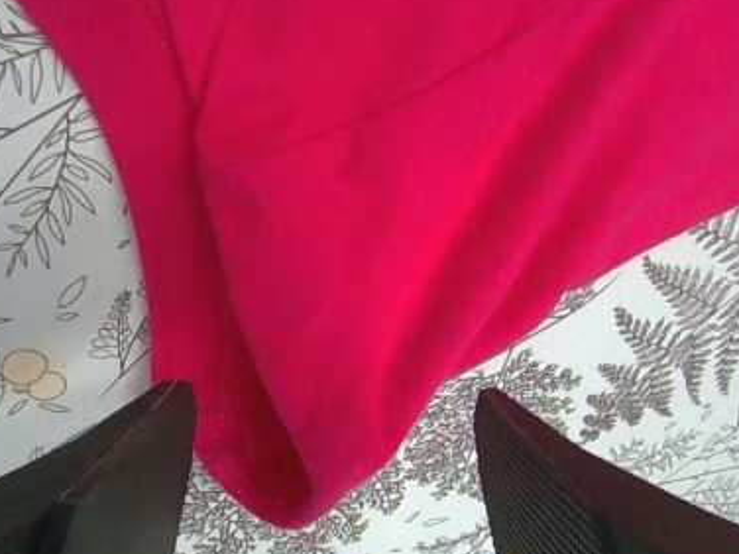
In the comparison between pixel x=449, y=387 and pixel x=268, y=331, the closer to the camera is pixel x=268, y=331.
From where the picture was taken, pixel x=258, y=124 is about 17 cm away.
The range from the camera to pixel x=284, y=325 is 19 cm.
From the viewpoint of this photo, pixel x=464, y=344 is 21 cm away.
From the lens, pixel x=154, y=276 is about 18 cm away.
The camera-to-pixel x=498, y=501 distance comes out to 12 cm.
